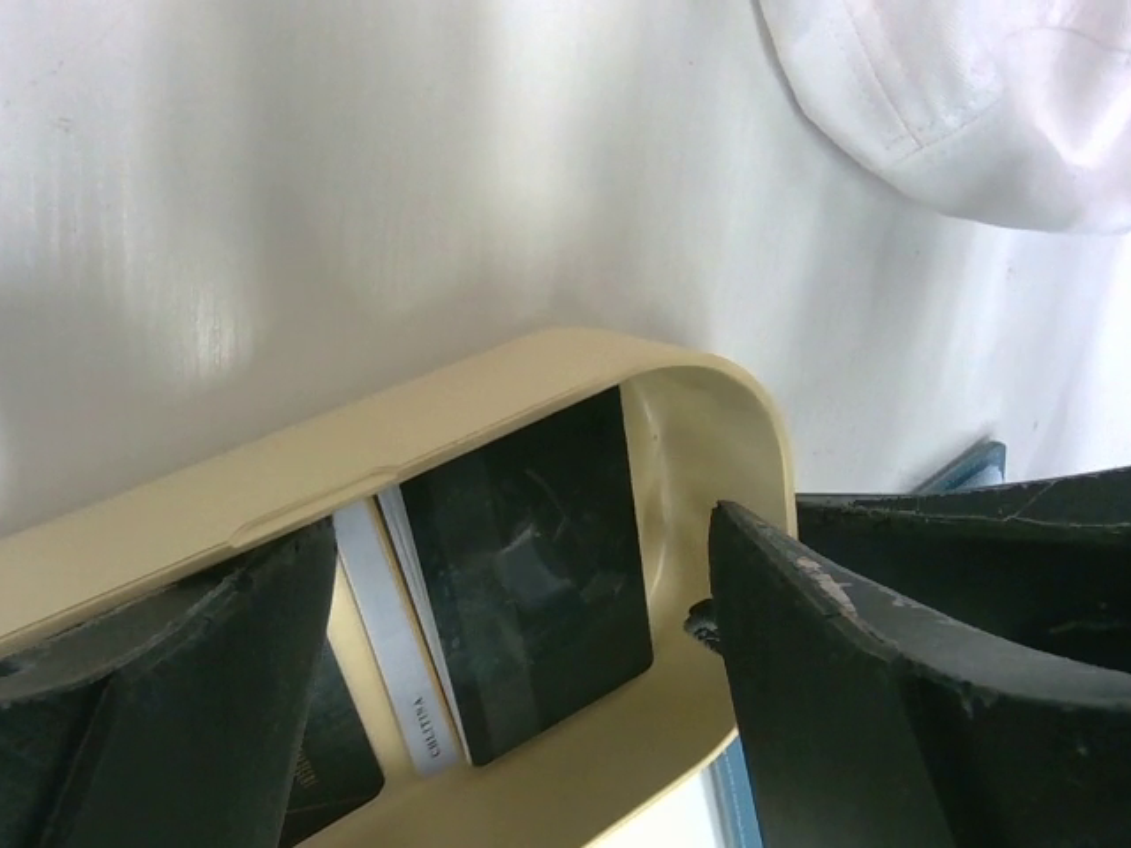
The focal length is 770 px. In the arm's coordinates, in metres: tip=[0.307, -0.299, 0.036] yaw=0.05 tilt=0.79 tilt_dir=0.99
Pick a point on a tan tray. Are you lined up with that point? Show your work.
Tan tray: pixel (29, 583)
Spot straight below the gripper: (497, 508)
Error right in the picture ≈ -0.081 m
Error up in the picture ≈ 0.007 m, ignoring height (the point only appears below the landing spot because of the viewpoint)
Picture right, in the arm's axes = (cos(yaw), sin(yaw)) = (cos(0.05), sin(0.05)) = (0.999, 0.050)
Picture up, in the arm's axes = (-sin(yaw), cos(yaw)) = (-0.050, 0.999)
Move = error right × picture right + error up × picture up = -0.081 × (0.999, 0.050) + 0.007 × (-0.050, 0.999) = (-0.081, 0.003) m
New position = tip + move = (0.307, -0.299) + (-0.081, 0.003) = (0.226, -0.296) m
Distance to move = √((-0.081)² + 0.003²) = 0.081 m
Lined up (within 0.02 m)? 0.081 ≥ 0.02, so no
